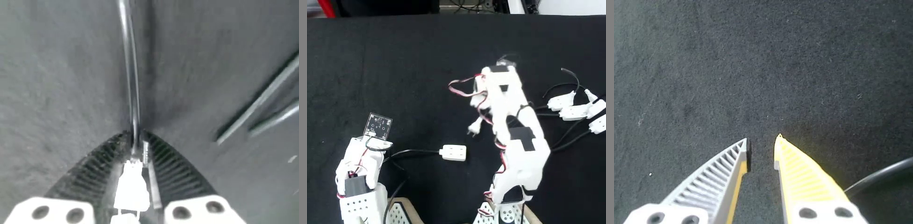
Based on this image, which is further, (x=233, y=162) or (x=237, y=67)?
(x=233, y=162)

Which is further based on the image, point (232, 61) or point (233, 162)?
point (233, 162)

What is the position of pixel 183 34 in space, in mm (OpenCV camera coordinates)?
(17, -35, 101)

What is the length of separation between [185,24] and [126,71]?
3.5 centimetres

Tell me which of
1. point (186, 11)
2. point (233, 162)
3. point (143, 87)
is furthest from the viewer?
point (233, 162)

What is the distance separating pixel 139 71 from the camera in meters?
0.111

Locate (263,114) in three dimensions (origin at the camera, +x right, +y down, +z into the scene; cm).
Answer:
(6.8, 0.3, 12.4)

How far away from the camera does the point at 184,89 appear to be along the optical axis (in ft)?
0.381

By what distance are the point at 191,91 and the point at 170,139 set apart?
0.115ft

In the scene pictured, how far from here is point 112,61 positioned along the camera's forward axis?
0.355 feet

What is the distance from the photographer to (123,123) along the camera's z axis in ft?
0.422

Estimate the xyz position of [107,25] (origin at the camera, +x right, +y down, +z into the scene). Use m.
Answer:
(-0.018, -0.039, 0.099)

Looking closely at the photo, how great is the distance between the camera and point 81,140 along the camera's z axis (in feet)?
0.448

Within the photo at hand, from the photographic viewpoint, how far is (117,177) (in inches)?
4.09

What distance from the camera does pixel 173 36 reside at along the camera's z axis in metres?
0.101

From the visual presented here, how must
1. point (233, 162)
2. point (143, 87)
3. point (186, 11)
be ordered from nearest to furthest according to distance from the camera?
1. point (186, 11)
2. point (143, 87)
3. point (233, 162)

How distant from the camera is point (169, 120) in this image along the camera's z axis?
12.7 centimetres

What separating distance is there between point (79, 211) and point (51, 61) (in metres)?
0.074

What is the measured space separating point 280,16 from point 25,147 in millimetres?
163

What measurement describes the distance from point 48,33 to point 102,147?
6.2 centimetres

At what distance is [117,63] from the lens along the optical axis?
4.28 inches

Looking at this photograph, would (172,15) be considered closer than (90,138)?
Yes

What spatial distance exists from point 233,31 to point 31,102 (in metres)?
0.113
